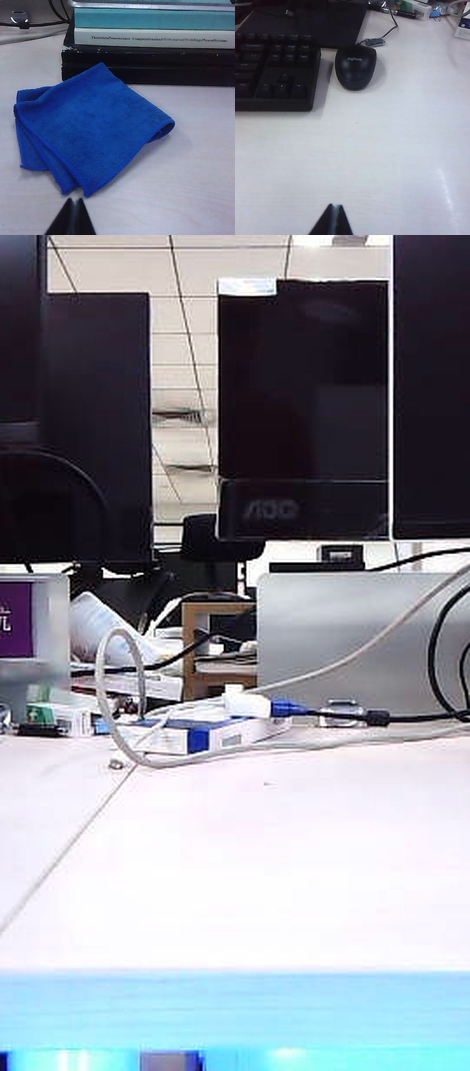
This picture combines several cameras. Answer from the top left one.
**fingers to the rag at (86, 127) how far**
The fingertips are 18 cm from the rag at (86, 127).

